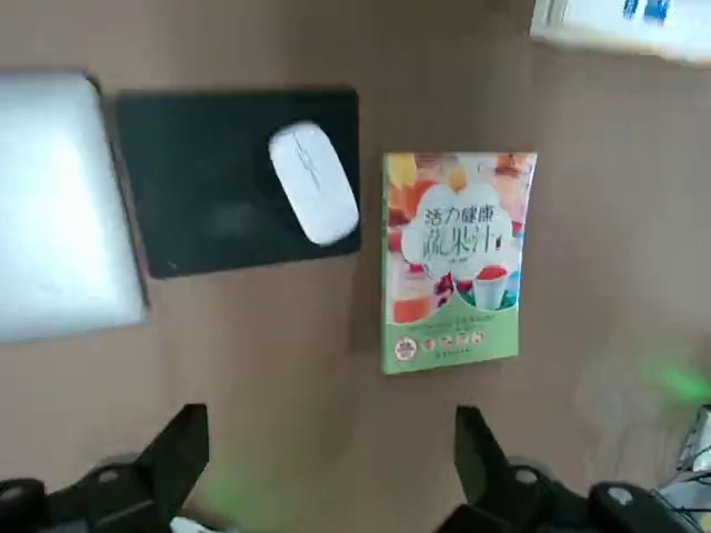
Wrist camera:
For alignment with the book at pixel (456, 208), the direction of travel is right.
In the left-right direction, the silver laptop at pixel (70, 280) is displaced from the claw by 24.5 cm to the left.
Ignoring sideways offset, the book at pixel (456, 208) is ahead of the fingertips along the approach axis by 32.0 cm.
The along-axis distance from the fingertips to the silver laptop works out to 21.5 cm.
The vertical component of the silver laptop's offset from the gripper axis, in the wrist image, is 1.6 cm up.
